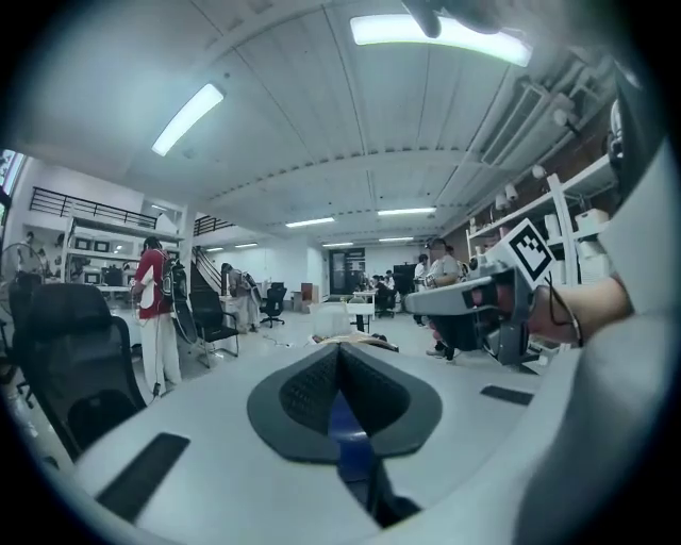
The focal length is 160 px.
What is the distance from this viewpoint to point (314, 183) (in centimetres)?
272.8

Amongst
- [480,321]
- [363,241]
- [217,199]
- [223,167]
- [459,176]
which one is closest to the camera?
[480,321]

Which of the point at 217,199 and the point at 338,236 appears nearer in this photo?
the point at 217,199

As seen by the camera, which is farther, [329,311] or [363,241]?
[363,241]

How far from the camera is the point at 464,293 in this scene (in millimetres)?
145

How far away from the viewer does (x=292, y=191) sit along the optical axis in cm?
294.2

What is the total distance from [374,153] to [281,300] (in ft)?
11.383

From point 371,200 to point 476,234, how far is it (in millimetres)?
2244

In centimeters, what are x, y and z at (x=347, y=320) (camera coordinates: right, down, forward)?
(10.1, 61.8, 177.0)

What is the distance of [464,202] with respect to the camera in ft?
10.621

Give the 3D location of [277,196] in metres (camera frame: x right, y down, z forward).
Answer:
(-1.278, -1.472, 3.078)

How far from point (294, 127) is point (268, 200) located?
2.012m

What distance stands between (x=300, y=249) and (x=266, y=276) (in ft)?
4.774

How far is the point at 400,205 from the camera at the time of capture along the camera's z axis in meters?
3.704

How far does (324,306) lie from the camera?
175.1 cm

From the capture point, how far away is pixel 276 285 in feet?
11.922

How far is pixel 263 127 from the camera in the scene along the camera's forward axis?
1.402m

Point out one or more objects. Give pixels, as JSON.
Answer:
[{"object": "cooker", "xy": [346, 430]}]
